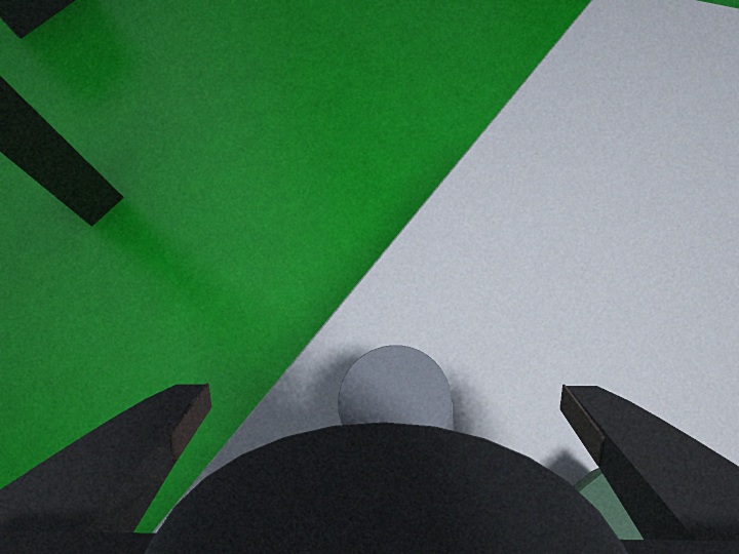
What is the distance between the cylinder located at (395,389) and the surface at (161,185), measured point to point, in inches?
about 65.1 in
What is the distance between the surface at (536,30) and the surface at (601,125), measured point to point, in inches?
about 63.4 in
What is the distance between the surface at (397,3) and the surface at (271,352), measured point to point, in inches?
about 60.2 in
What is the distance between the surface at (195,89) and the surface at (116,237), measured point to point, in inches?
about 28.1 in
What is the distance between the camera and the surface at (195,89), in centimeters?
about 183.1 cm
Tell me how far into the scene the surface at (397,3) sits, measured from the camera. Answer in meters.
about 1.870 m
